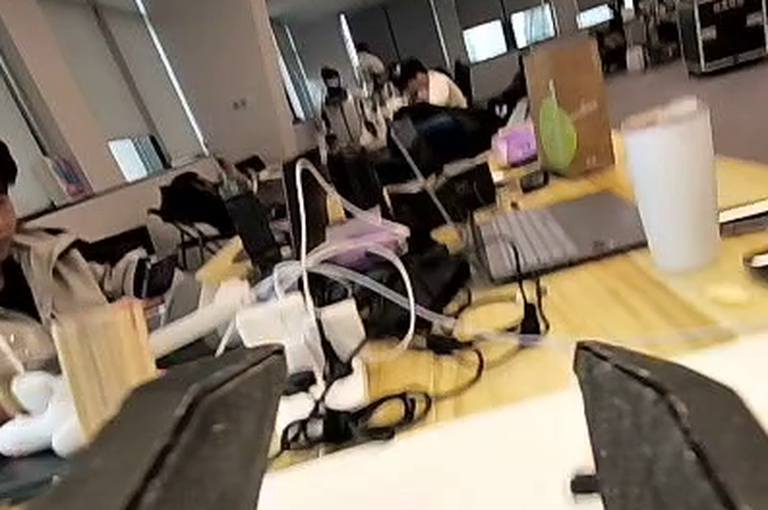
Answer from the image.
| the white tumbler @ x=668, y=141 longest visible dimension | 17.8 cm |
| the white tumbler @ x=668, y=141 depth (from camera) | 59.8 cm |
